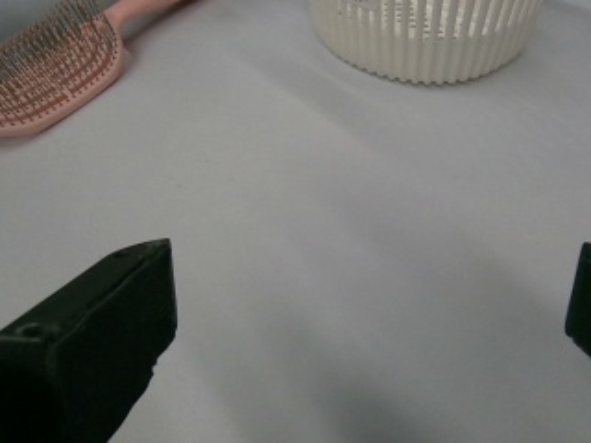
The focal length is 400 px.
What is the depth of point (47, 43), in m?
0.279
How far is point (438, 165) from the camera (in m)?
0.206
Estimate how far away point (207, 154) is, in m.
0.226
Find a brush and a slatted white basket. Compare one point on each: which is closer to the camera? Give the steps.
Brush: pixel (24, 83), depth: about 26.3 cm
Slatted white basket: pixel (438, 41), depth: about 21.5 cm
Depths: 21.5 < 26.3
Answer: slatted white basket
